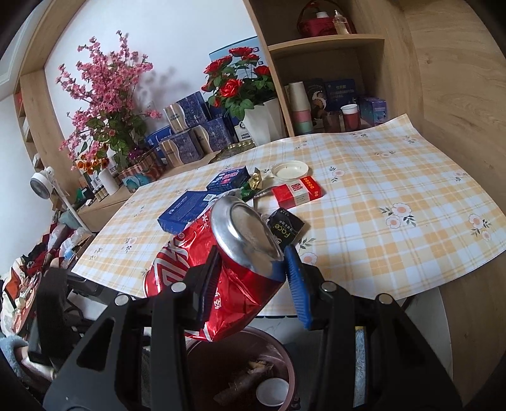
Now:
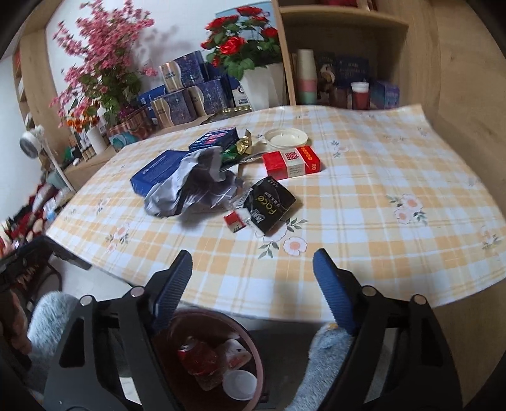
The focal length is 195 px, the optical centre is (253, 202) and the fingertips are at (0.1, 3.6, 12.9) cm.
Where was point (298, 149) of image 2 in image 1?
[301, 180]
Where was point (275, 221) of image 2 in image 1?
[290, 242]
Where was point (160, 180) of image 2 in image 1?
[188, 219]
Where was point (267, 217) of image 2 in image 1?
[284, 240]
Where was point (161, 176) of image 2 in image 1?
[188, 216]
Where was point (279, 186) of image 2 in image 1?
[289, 214]
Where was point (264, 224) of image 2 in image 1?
[282, 245]
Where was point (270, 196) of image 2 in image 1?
[284, 223]
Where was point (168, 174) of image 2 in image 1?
[195, 214]
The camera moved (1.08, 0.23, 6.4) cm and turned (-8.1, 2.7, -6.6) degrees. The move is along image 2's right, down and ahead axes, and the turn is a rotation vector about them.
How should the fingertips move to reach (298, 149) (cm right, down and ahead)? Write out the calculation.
Same point in image 1: (301, 180)
Lens distortion: small
Corrected for the turn = (301, 180) rotated by (8.1, -2.7, 6.6) degrees = (296, 157)
Disparity in y = 157 - 149 = 8 px, too small to triangulate
Estimated depth: about 32.8 cm
Right of the camera: about 7.8 cm
Down from the camera: about -9.4 cm
Offset = (right, down, depth) - fingertips = (7.8, -9.4, 32.8) - (0.1, 3.6, 12.9) = (7.7, -13.0, 19.9) cm
Between the fingers? no
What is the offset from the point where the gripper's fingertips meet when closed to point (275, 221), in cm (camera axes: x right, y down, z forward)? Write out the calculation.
Same point in image 1: (290, 242)
Lens distortion: small
Corrected for the turn = (290, 242) rotated by (8.1, -2.7, 6.6) degrees = (277, 217)
Disparity in y = 217 - 221 = -4 px, too small to triangulate
Estimated depth: about 23.1 cm
Right of the camera = (x - centre x) * depth / focal length = (275 - 253) * 23.1 / 195 = 2.6 cm
Down from the camera = (y - centre y) * depth / focal length = (221 - 202) * 23.1 / 195 = 2.3 cm
Offset = (right, down, depth) - fingertips = (2.6, 2.3, 23.1) - (0.1, 3.6, 12.9) = (2.5, -1.3, 10.2) cm
Between the fingers? no
